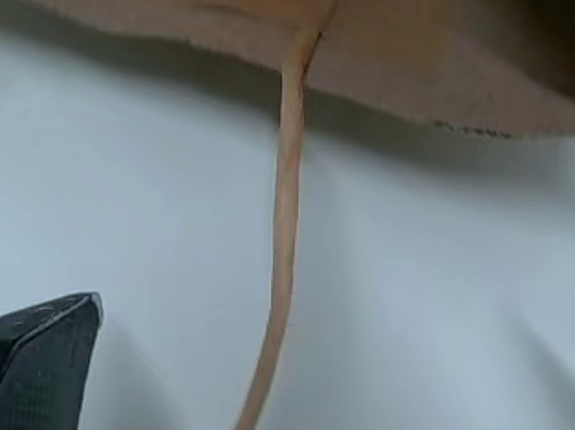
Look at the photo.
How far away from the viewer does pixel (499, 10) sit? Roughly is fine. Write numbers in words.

sixteen centimetres

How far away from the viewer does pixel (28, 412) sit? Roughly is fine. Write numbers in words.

eight centimetres

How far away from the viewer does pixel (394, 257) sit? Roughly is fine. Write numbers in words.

fourteen centimetres

